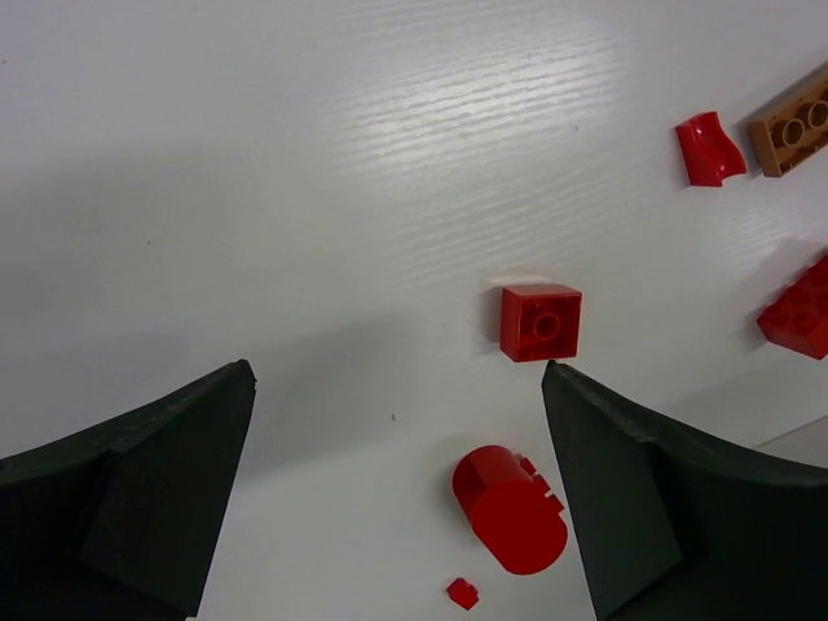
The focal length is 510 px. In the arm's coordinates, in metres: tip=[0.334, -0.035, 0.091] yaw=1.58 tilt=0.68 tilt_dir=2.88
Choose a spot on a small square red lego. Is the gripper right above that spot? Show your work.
Small square red lego: pixel (538, 313)
Where the gripper would land: (363, 311)
Offset right in the image ≈ 0.077 m
Offset up in the image ≈ -0.001 m
Image right, in the arm's axes = (cos(yaw), sin(yaw)) = (cos(1.58), sin(1.58)) = (-0.009, 1.000)
Image up, in the arm's axes = (-sin(yaw), cos(yaw)) = (-1.000, -0.009)
Move = offset right * image right + offset up * image up = 0.077 * (-0.009, 1.000) + (-0.001) * (-1.000, -0.009) = (0.000, 0.077) m
Goal = tip + move = (0.334, -0.035) + (0.000, 0.077) = (0.334, 0.042) m
Length of the move = sqrt(0.000^2 + 0.077^2) = 0.077 m
Lined up (within 0.02 m)? 0.077 >= 0.02, so no
